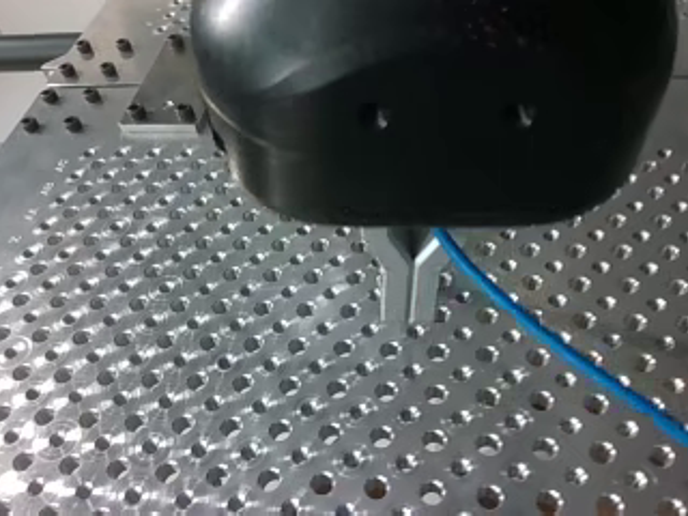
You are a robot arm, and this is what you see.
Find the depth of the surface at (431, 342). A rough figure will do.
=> About 27 cm
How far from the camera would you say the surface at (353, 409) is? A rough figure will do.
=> About 26 cm
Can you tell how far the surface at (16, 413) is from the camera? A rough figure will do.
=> About 28 cm
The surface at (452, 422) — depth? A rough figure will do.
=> About 25 cm
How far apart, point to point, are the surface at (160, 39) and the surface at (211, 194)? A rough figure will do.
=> About 18 cm
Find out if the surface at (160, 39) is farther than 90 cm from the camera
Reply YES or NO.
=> NO
